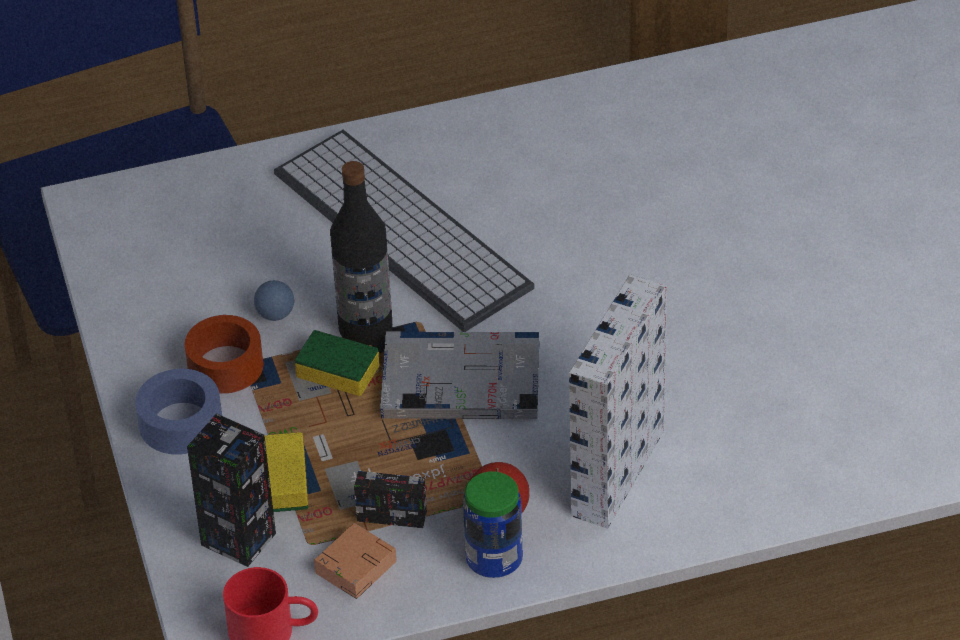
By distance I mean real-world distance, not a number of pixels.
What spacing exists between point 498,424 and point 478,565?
27.0 cm

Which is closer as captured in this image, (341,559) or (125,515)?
(341,559)

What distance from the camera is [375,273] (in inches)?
171.92

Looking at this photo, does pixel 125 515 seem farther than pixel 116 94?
No

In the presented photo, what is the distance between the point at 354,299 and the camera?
173.03 inches

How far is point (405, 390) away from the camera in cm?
437.0

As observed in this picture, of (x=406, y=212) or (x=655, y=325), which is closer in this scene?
(x=655, y=325)

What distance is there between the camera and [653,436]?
14.070 feet

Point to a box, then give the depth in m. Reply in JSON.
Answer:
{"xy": [617, 400], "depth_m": 4.078}

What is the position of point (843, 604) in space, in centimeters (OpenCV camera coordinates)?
(60.2, 47.2, 531.8)

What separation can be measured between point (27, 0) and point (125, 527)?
0.922 meters

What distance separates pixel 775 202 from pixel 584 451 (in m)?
0.679

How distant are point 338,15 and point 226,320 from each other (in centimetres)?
206.6

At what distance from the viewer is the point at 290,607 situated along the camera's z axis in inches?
162.93

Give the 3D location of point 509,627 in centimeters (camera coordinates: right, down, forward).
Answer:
(4.9, 50.8, 530.5)

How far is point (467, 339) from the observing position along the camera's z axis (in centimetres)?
443.4

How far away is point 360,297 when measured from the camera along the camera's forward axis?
439.1cm

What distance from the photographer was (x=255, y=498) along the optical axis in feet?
13.553
